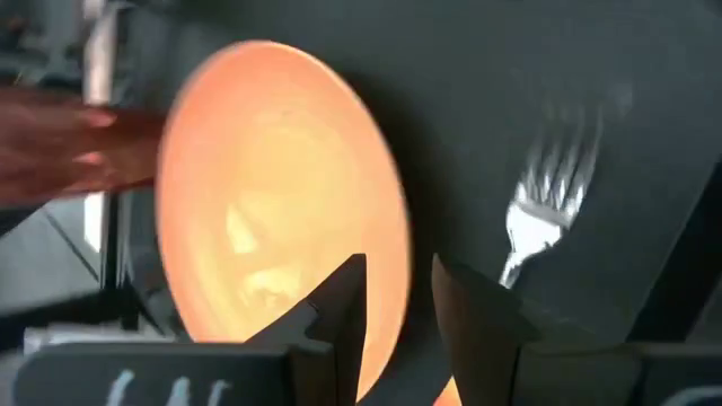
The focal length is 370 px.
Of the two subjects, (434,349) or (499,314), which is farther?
(434,349)

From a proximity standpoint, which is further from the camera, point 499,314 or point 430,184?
point 430,184

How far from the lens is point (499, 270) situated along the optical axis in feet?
0.601

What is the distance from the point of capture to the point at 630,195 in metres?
0.148

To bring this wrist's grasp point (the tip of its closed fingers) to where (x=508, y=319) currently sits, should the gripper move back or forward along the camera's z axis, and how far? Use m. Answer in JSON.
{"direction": "back", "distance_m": 0.043}

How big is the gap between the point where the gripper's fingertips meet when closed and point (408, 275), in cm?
7.0

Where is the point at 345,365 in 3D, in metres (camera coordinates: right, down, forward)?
(-0.003, 0.029, 0.066)

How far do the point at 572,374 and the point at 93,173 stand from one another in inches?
12.95

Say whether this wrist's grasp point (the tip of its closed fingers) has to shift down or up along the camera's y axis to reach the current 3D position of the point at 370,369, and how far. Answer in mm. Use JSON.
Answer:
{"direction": "down", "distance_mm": 72}

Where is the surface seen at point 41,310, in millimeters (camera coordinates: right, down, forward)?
(-336, 110, 382)

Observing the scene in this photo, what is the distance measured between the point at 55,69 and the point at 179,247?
0.370 metres

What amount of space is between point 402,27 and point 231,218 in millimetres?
193

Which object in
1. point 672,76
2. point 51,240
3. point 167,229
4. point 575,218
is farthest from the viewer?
point 51,240

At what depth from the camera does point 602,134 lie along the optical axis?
0.151 metres

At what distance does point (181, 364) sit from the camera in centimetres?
3.6

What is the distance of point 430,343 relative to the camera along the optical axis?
211 millimetres

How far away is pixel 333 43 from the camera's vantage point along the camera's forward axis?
22.8cm

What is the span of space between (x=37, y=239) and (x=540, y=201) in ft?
2.842

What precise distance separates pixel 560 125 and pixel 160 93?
1.144 ft

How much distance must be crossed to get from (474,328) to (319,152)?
0.178m

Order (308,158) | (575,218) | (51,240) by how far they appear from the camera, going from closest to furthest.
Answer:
(575,218), (308,158), (51,240)

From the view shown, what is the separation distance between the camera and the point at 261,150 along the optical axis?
26.7cm

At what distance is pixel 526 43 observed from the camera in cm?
16.5

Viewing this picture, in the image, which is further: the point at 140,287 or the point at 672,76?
the point at 140,287

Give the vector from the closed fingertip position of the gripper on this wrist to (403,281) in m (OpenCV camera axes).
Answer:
(0.010, 0.018, 0.071)

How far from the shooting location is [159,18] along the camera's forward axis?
33.7 centimetres

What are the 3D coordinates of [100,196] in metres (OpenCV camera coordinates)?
(-0.318, -0.011, 0.445)
